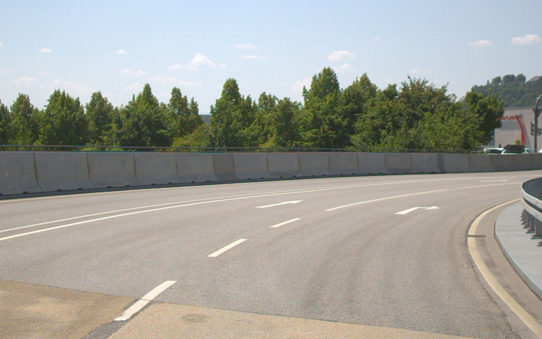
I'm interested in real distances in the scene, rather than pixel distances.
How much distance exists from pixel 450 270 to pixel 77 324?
6.70 metres

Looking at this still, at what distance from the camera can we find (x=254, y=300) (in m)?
11.7

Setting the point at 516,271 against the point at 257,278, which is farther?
the point at 516,271

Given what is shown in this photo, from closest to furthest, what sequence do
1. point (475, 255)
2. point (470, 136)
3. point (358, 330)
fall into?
1. point (358, 330)
2. point (475, 255)
3. point (470, 136)

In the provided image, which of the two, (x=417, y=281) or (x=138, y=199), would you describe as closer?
(x=417, y=281)

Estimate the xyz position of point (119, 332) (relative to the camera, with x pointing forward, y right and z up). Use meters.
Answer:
(9.49, -1.28, -1.37)

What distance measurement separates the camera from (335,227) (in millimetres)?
22520

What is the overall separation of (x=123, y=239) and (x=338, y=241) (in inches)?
143

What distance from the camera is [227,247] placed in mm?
17574

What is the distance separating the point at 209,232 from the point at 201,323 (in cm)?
1018

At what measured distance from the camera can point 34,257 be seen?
15188mm

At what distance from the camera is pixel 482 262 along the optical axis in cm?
1628

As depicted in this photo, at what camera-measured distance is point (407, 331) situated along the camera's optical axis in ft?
32.7

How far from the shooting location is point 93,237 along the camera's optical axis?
18.2 m

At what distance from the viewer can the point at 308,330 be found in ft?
32.4

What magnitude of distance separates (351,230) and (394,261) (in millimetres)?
5440

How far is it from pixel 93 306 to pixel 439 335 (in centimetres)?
341

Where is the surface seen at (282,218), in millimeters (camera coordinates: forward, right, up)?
(24952, 261, -1070)

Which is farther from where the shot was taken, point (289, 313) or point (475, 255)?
point (475, 255)

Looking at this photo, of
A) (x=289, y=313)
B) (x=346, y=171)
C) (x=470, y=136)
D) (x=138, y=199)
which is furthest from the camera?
(x=470, y=136)

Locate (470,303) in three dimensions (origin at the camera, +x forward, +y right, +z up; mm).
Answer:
(11991, 2116, -1411)

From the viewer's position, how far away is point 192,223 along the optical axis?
73.1ft

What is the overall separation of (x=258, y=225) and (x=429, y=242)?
4274 mm
